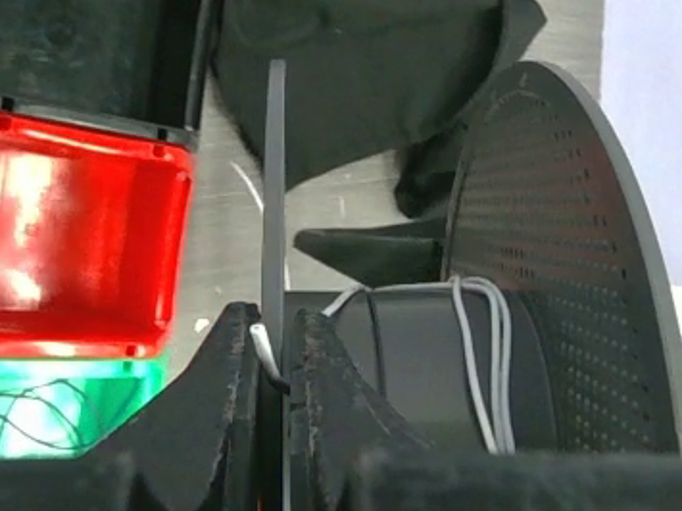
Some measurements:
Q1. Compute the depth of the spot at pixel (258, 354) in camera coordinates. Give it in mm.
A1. 110

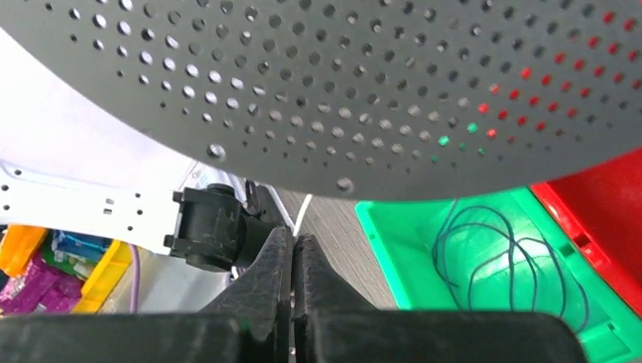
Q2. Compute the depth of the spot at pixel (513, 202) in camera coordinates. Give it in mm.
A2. 353

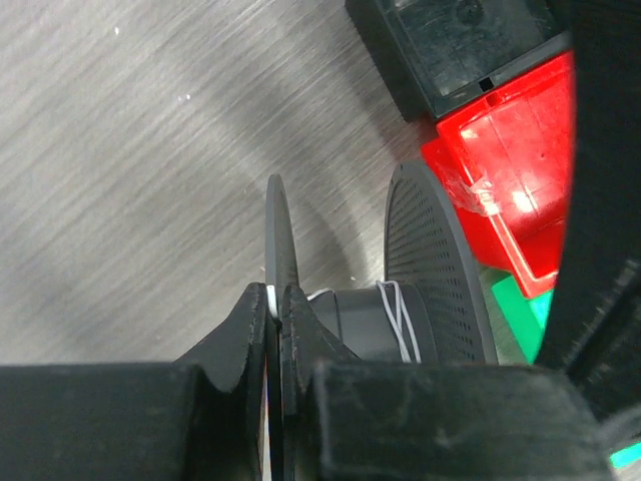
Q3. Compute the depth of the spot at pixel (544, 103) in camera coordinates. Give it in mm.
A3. 341

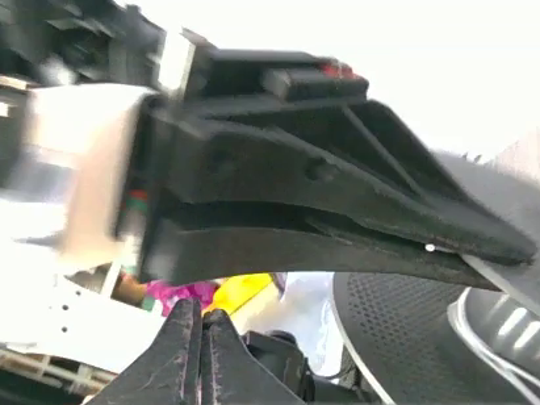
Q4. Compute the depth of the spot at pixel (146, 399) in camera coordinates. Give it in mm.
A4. 78

